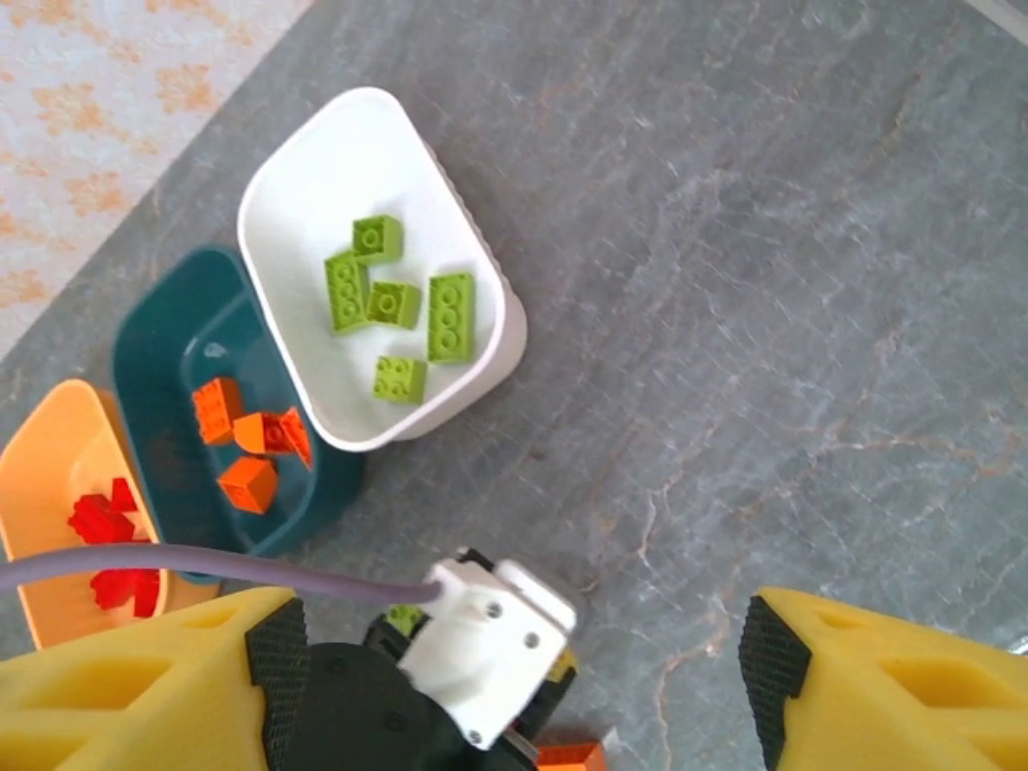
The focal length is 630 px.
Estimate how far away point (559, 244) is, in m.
0.44
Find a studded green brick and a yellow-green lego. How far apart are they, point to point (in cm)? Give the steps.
Studded green brick: pixel (452, 293), depth ≈ 45.0 cm
Yellow-green lego: pixel (344, 273), depth ≈ 49.2 cm
Gap in the image plane ≈ 9.2 cm
Depth gap = 49.2 − 45.0 = 4.2 cm
Distance = √(gap in the image plane² + depth gap²) = √(9.2² + 4.2²) = 10.1 cm
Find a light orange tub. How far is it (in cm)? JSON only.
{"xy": [66, 453], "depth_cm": 59.4}
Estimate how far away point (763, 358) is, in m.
0.37
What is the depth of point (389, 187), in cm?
49.8
